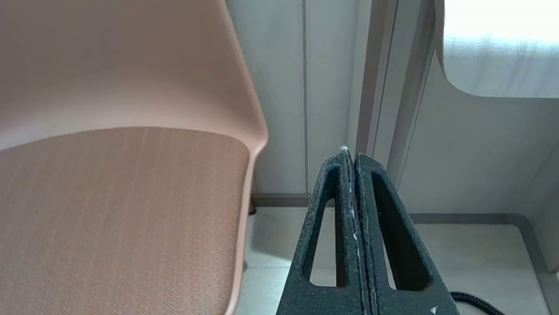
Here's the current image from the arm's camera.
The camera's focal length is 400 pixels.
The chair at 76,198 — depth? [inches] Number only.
19.3
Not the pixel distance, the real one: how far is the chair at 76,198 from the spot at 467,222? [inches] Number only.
34.8
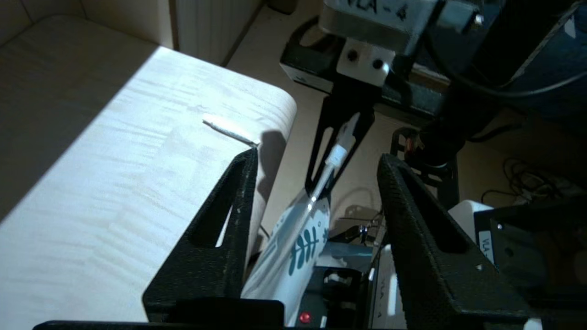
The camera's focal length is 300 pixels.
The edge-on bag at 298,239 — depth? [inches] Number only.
8.0
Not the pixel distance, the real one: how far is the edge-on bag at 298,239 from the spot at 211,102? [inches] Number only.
10.0
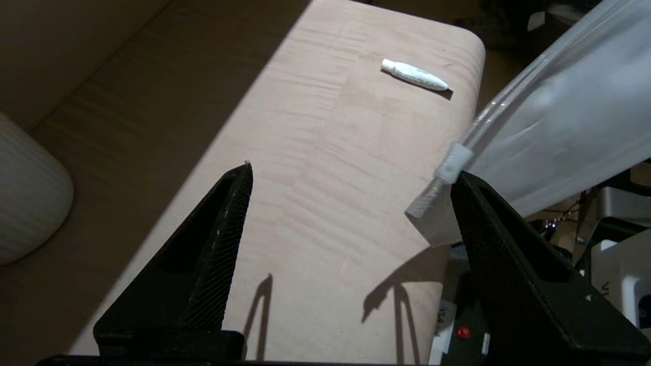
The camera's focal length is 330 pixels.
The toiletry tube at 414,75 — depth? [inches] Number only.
12.5
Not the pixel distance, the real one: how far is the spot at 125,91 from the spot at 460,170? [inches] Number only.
12.1
